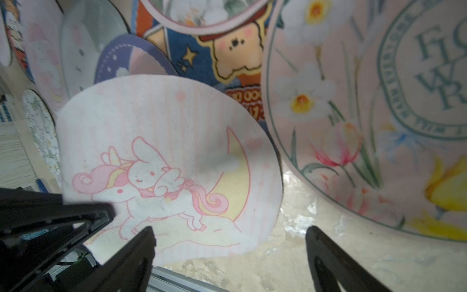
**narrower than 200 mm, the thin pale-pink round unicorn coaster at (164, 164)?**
Yep

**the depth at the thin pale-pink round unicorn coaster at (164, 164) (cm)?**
13.0 cm

